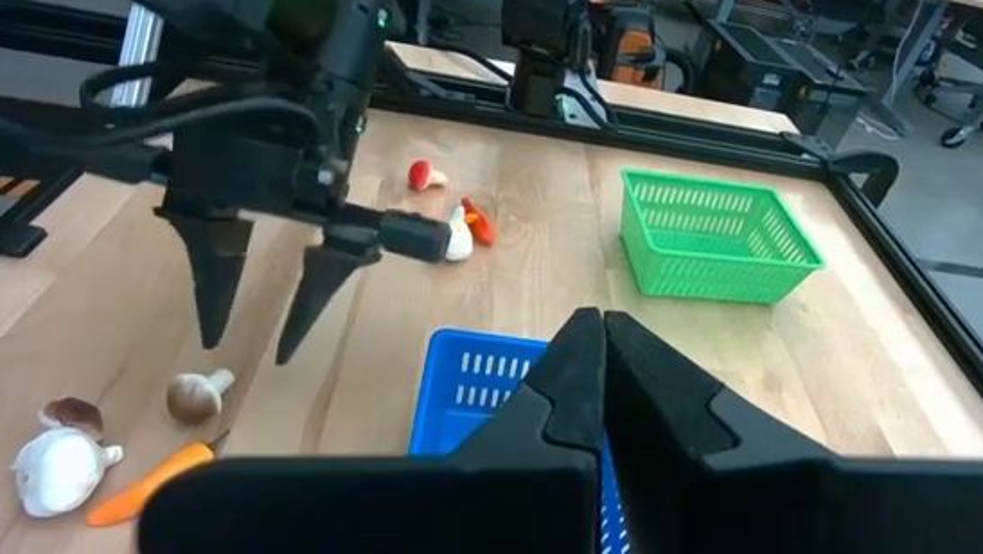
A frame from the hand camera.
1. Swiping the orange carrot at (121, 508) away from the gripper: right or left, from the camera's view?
left
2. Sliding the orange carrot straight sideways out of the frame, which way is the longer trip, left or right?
right
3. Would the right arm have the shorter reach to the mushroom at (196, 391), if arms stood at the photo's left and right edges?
no
